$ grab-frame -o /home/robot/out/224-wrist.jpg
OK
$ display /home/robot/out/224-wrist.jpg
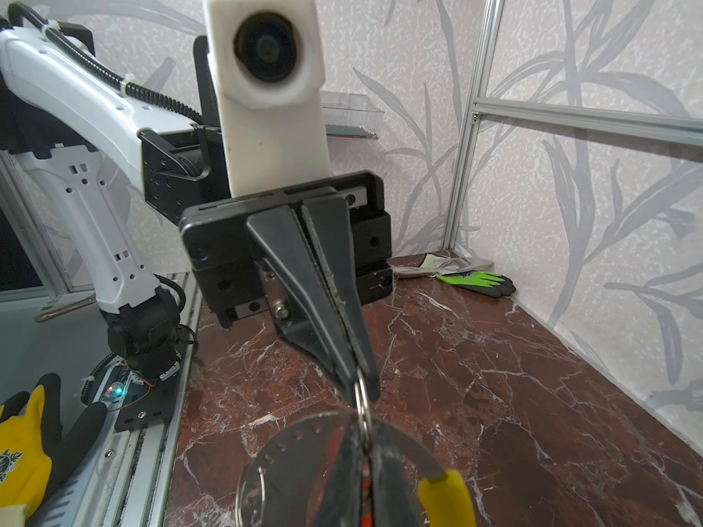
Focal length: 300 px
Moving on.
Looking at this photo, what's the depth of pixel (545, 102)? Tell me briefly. 61.4 cm.
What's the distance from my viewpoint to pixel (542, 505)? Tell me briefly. I'd say 35.7 cm.
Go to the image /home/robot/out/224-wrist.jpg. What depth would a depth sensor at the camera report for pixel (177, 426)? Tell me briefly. Approximately 43.8 cm.
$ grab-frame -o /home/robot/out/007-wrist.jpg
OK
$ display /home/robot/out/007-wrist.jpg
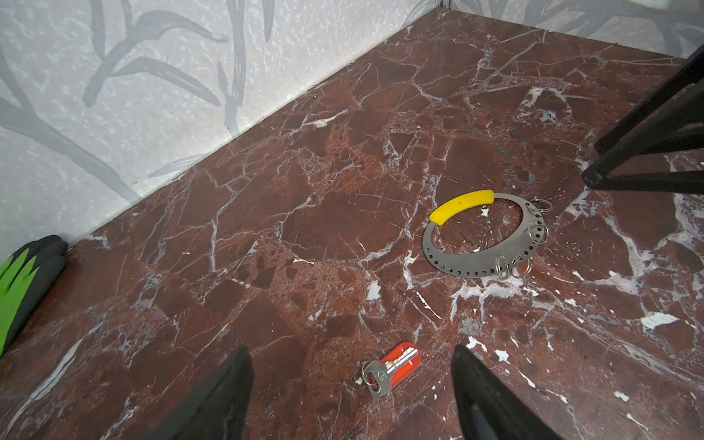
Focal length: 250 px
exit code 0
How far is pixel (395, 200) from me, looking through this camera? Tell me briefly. Approximately 31.9 cm.
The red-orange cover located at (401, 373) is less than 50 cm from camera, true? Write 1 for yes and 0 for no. 1
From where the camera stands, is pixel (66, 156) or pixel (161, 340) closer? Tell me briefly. Pixel (161, 340), it seems.
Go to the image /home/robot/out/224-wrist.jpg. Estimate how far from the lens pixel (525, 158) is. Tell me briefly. Looks like 67.9 cm.
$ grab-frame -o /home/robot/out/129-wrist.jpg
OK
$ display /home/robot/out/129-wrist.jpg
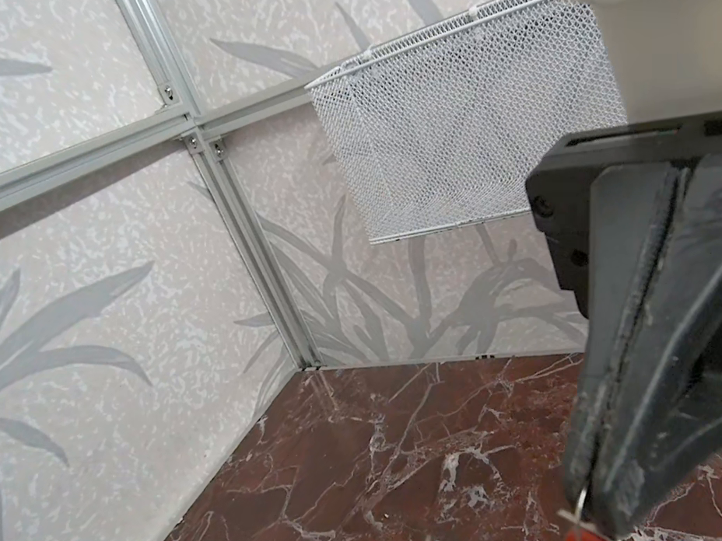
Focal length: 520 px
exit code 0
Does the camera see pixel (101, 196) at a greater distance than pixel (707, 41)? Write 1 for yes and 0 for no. 1
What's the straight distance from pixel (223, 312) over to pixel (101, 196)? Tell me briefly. It comes to 21.6 cm.
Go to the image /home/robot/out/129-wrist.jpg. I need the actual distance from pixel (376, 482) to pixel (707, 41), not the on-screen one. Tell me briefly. They're about 52.3 cm apart.
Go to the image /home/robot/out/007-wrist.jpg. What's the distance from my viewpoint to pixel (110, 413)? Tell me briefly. Close to 24.5 cm.
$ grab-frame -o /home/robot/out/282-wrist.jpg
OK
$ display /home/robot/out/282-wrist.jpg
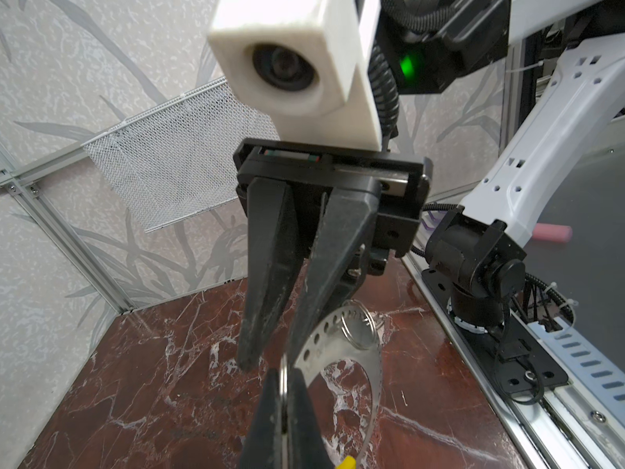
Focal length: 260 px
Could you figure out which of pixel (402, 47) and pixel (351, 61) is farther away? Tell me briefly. That would be pixel (402, 47).
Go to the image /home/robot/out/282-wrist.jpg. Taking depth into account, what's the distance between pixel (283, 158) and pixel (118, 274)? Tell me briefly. approx 75.2 cm
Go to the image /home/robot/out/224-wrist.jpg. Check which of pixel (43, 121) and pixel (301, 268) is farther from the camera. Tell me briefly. I'd go with pixel (43, 121).
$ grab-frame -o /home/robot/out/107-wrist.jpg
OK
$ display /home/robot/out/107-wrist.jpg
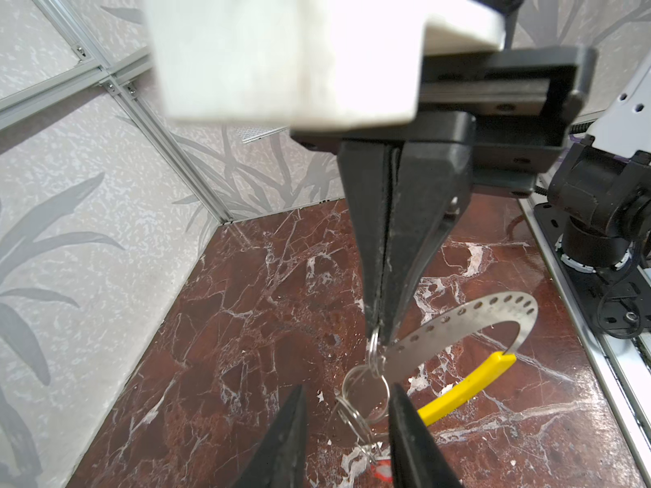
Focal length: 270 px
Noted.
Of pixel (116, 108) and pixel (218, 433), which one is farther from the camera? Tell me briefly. Pixel (116, 108) is more distant.
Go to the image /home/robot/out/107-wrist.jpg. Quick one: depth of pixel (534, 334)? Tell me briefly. Estimated at 30.5 cm.
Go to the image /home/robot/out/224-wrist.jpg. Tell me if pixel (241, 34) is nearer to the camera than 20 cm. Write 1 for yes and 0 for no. 1
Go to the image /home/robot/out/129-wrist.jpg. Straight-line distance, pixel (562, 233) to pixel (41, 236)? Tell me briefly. Straight line: 61.1 cm.
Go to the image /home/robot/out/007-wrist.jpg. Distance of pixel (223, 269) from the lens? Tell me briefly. About 31.0 cm from the camera.
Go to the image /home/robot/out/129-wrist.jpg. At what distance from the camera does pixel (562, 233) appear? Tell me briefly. 16.2 cm or so.
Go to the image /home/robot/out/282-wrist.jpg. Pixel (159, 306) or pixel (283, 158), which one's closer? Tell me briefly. Pretty sure it's pixel (283, 158).
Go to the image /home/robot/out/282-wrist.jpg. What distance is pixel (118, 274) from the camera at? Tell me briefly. Estimated at 66.4 cm.
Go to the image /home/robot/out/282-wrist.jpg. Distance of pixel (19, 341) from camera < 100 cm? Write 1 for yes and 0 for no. 1
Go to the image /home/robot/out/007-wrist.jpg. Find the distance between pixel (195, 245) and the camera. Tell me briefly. Roughly 33.7 cm.
